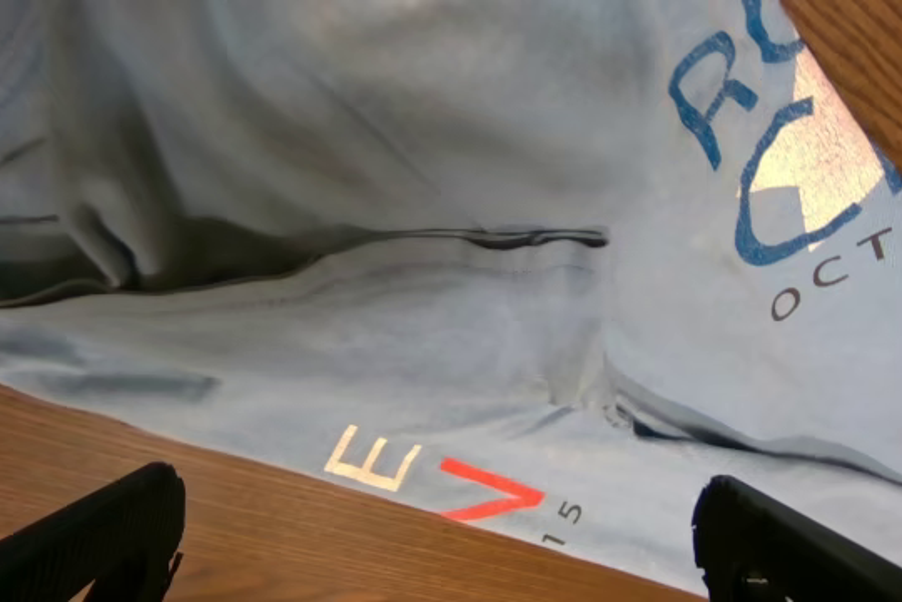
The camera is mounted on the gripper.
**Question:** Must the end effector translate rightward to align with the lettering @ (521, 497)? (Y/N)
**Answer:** Y

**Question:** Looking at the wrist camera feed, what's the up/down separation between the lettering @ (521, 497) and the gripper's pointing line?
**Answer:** down: 4.7 inches

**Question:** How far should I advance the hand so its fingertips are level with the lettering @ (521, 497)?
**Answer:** approximately 4.5 inches

